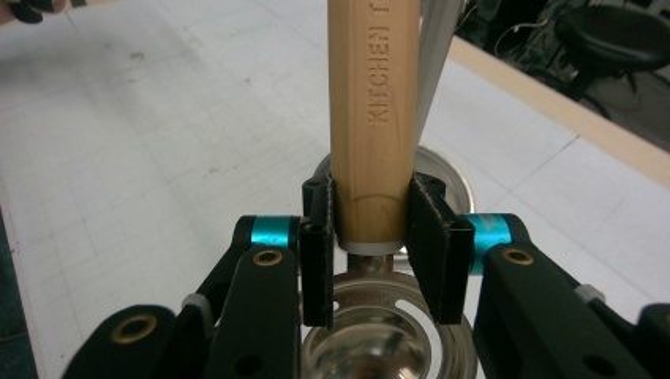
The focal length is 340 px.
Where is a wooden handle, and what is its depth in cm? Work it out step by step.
Position in the image: (373, 26)
Opposite edges: (331, 127), (414, 127)
Apparent span = 414 - 331 = 83 px
Actual span ≈ 2.3 cm
Depth = focal length · actual span / apparent span = 340 · 2.3 / 83 = 9.4 cm
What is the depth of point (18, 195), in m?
0.298
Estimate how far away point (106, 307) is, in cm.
24.0
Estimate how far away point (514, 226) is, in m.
0.079
